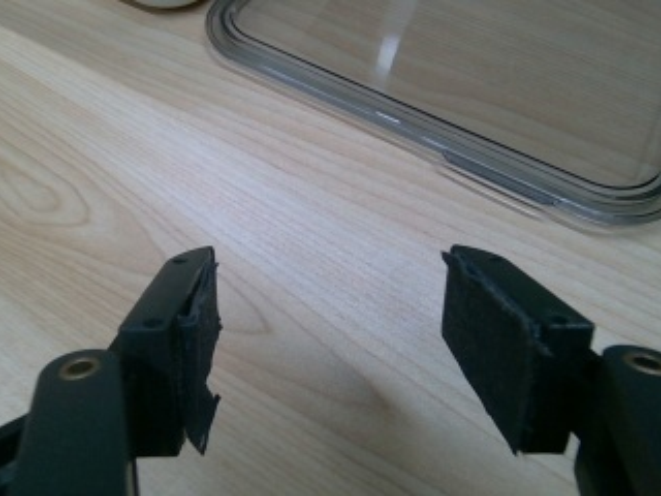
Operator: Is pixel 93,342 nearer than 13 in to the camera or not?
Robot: Yep
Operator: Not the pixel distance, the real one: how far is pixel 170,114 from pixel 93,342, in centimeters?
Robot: Roughly 9.5 cm in a straight line.
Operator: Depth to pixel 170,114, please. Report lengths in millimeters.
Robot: Its depth is about 177 mm.
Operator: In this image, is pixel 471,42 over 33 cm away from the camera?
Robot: Nope
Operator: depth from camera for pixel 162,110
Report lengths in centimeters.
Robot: Roughly 17.8 cm.
